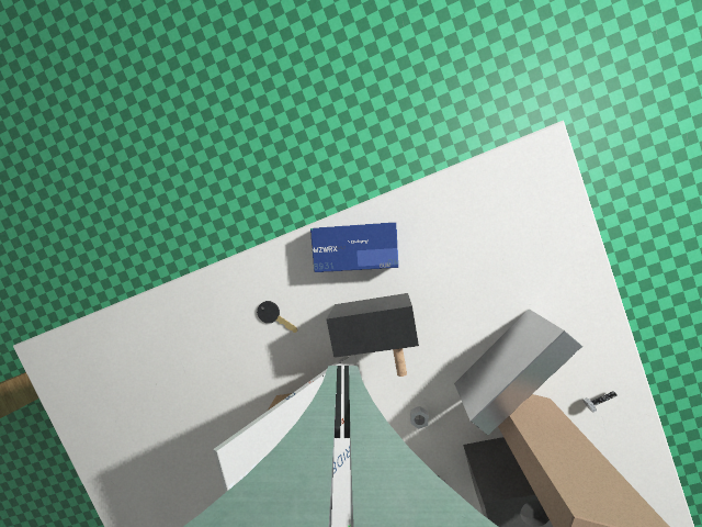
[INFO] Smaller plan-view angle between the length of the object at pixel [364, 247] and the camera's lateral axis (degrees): 4 deg
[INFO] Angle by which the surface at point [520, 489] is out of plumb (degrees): 0 deg
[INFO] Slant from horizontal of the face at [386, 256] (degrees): 0 deg
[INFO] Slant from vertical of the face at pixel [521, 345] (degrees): 0 deg
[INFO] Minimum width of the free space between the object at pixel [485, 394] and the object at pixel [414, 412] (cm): 4.5 cm
